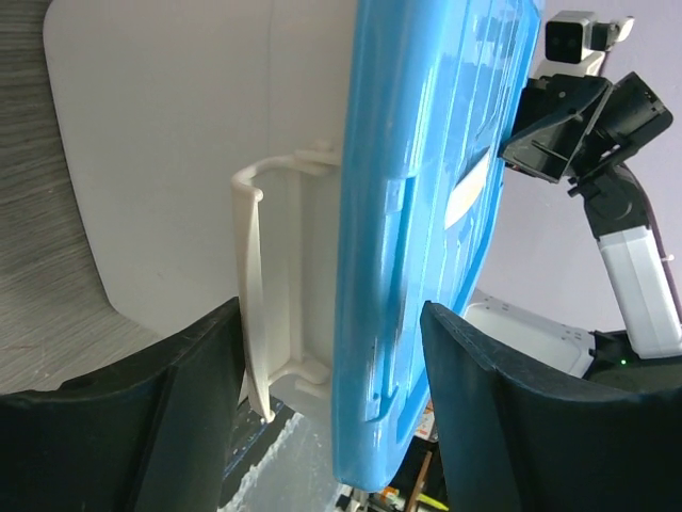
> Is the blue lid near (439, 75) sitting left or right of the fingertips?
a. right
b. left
a
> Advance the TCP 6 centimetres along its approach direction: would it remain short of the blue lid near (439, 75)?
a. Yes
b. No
b
